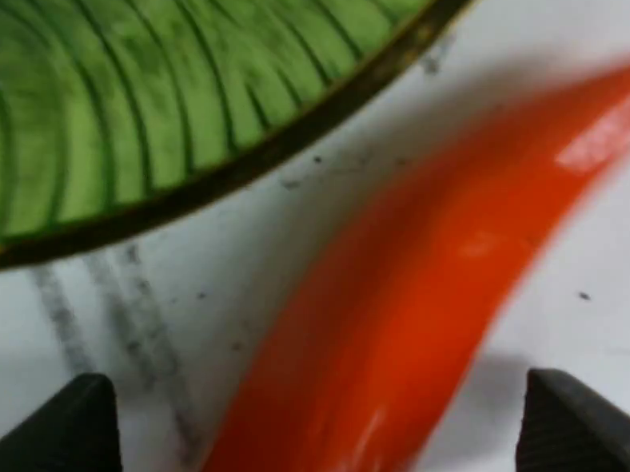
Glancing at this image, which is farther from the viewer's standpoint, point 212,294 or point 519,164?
point 212,294

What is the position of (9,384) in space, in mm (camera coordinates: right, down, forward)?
(-56, 28, 133)

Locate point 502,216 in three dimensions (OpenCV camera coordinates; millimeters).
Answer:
(26, -3, 101)

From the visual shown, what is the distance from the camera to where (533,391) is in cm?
11.1

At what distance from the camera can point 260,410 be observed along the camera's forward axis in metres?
0.105

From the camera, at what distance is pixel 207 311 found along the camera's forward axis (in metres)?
0.126

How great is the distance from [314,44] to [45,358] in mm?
75

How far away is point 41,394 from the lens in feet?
0.440

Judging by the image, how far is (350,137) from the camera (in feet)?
0.368

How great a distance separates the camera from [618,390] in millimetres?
135

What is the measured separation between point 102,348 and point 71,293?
1.2 centimetres

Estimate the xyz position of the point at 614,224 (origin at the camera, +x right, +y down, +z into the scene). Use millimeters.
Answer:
(48, -2, 119)

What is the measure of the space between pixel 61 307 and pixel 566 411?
0.083 metres

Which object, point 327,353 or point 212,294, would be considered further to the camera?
point 212,294

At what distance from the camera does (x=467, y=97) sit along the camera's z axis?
0.360 feet

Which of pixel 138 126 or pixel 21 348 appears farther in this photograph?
pixel 21 348

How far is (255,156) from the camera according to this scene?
0.368 feet

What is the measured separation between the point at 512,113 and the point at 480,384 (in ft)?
0.172

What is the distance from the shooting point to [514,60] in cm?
10.7

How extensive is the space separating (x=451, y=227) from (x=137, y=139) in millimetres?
48
